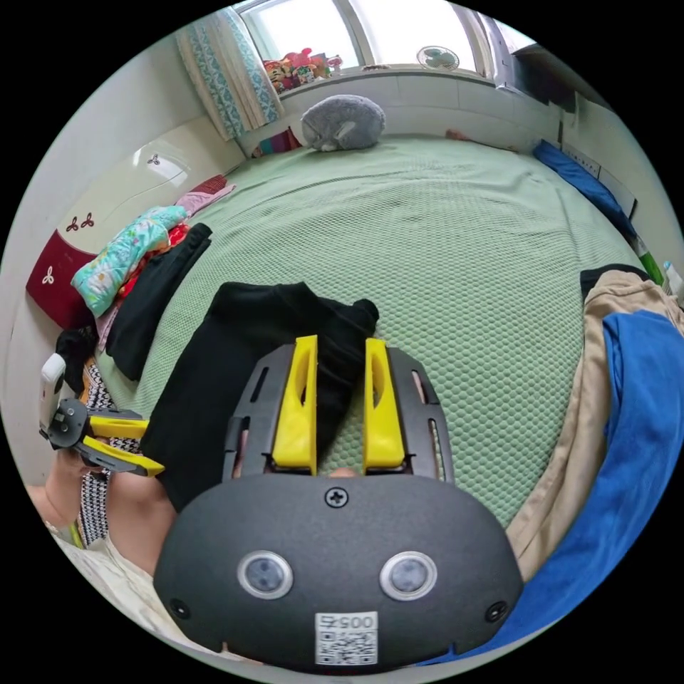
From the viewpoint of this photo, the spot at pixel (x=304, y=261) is 0.26 meters away.
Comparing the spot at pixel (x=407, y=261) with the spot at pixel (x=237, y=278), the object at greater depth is the spot at pixel (x=237, y=278).
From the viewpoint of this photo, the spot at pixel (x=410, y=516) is 0.04 meters away.
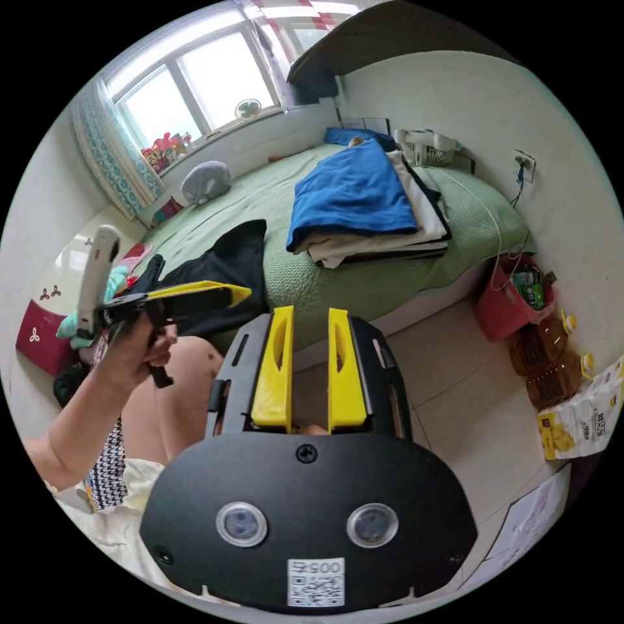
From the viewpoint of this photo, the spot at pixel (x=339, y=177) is 0.30 meters away.
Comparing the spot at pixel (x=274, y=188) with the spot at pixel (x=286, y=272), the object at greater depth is the spot at pixel (x=274, y=188).
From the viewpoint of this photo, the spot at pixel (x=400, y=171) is 0.29 meters away.
